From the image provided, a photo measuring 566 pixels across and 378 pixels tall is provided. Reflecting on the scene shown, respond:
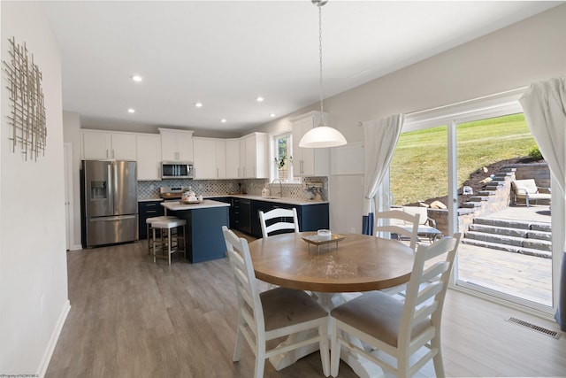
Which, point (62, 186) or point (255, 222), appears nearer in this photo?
point (62, 186)

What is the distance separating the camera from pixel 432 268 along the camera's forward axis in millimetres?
1275

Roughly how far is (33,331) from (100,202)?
13.1ft

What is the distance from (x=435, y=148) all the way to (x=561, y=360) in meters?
2.17

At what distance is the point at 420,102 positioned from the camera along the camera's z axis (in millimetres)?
3170

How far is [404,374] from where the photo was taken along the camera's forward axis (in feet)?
4.24

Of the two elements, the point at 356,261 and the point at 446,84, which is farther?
the point at 446,84

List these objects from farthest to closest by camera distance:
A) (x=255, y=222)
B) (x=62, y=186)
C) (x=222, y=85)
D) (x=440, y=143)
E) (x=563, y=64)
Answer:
(x=255, y=222), (x=222, y=85), (x=440, y=143), (x=62, y=186), (x=563, y=64)

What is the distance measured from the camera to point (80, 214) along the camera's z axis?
514cm

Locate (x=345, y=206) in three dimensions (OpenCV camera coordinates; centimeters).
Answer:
(99, 28, 425)

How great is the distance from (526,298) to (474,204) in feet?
3.21

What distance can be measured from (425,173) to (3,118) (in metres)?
3.76

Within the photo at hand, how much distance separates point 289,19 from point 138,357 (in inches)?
114

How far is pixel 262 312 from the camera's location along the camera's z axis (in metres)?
1.46

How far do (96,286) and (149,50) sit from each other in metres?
2.78

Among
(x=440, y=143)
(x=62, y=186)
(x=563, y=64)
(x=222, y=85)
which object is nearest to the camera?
(x=563, y=64)

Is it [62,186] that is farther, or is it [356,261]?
[62,186]

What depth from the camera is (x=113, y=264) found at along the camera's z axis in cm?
409

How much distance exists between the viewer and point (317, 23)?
2.36 m

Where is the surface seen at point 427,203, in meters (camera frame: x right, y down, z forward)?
(1.80, 0.18, 3.33)

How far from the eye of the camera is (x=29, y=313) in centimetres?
160

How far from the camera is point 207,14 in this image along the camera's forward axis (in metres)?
2.21

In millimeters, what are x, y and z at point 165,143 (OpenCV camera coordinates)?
(-2709, -1043, 6184)
